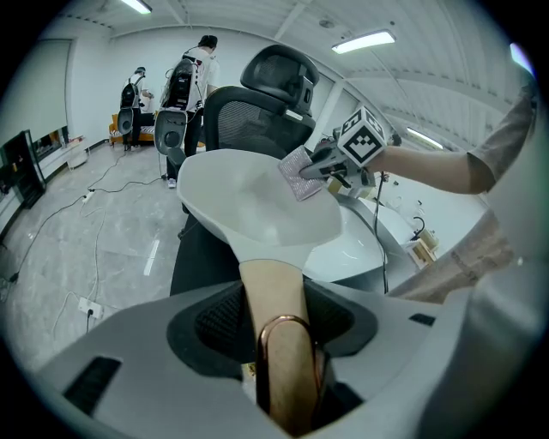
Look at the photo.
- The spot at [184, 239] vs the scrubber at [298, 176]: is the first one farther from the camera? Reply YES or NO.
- NO.
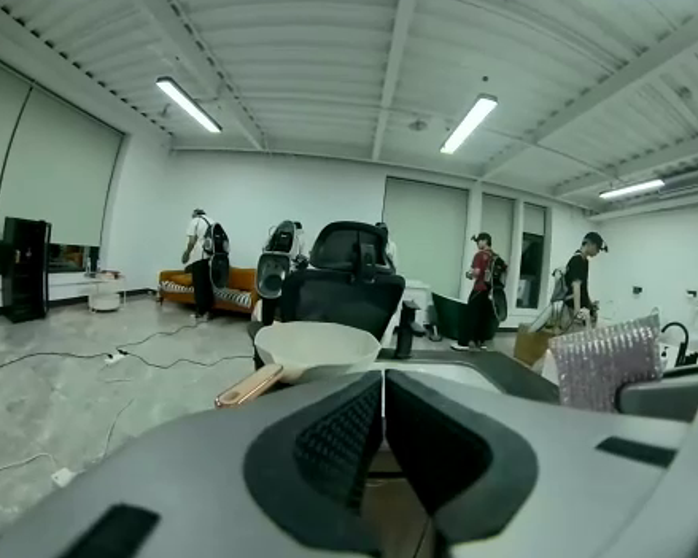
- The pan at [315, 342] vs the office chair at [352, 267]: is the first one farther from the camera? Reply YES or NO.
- NO.
